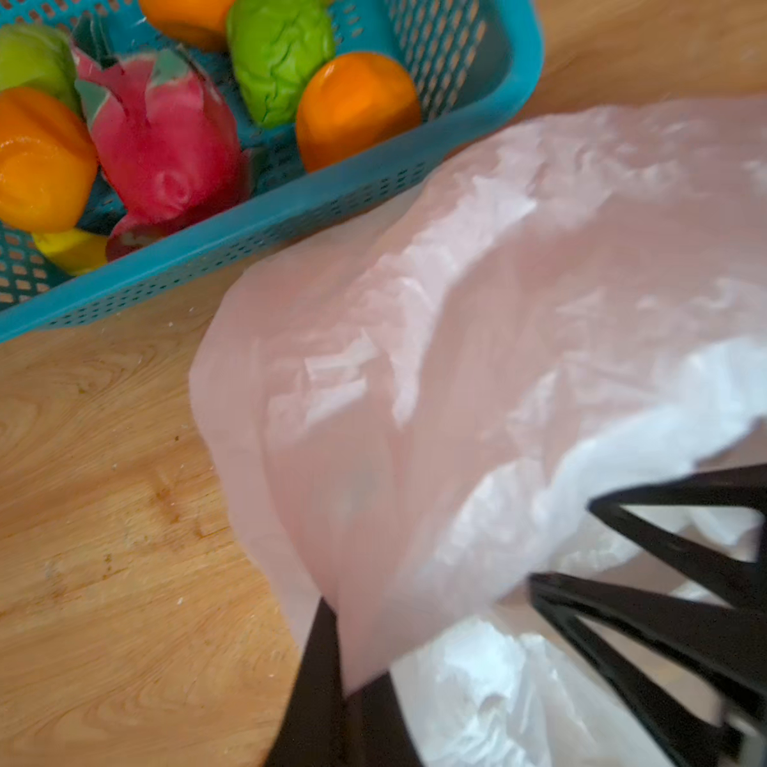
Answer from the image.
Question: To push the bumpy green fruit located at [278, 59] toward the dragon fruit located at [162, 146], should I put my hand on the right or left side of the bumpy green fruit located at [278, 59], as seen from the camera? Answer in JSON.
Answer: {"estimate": "right"}

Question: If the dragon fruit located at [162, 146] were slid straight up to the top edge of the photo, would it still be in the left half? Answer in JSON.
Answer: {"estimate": "yes"}

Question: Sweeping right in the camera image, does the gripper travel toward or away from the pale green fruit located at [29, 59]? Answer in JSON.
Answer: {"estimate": "away from"}

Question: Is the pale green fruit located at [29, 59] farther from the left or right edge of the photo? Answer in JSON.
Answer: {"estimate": "right"}

